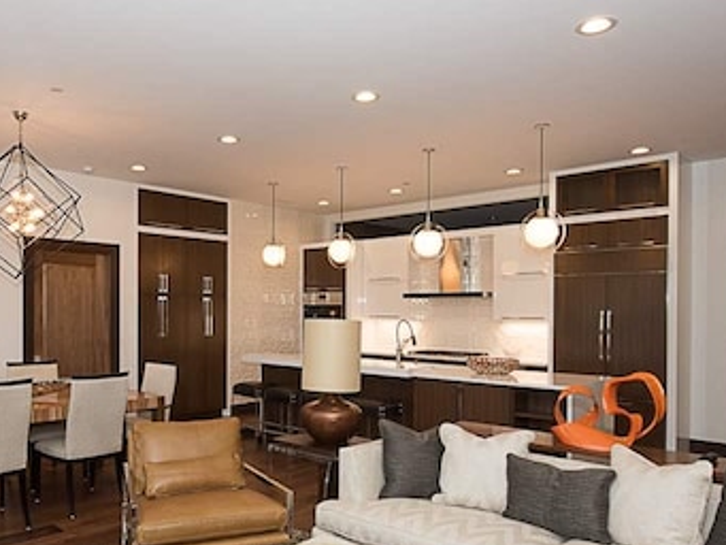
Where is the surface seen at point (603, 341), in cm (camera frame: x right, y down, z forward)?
(227, 69, 689)

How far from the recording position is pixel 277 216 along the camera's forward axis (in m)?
9.24

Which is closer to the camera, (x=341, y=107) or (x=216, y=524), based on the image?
(x=216, y=524)

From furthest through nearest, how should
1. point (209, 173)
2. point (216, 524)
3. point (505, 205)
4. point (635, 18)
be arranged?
point (505, 205) > point (209, 173) > point (635, 18) > point (216, 524)

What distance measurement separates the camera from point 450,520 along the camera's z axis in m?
3.07

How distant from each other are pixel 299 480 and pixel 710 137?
4.38 m

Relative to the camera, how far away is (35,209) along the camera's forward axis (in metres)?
4.90

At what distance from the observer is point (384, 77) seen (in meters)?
4.26

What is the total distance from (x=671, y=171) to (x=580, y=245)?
39.8 inches

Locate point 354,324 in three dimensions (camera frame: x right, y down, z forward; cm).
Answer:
(-6, 29, 377)

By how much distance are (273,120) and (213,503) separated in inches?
116

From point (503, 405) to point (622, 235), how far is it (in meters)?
2.26

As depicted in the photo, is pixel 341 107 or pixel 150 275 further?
pixel 150 275

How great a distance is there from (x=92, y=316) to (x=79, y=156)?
5.93 ft

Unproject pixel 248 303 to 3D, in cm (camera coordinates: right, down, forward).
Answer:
(-153, 41, 874)

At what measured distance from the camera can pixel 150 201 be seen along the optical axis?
7.48 m

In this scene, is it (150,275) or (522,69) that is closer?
(522,69)

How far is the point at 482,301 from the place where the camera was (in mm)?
8322

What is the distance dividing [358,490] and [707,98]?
11.7ft

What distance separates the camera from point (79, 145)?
565 centimetres

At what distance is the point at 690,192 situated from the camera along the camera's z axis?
7221mm

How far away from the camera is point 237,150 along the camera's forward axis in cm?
597

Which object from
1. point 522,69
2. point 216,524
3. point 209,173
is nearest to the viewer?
point 216,524
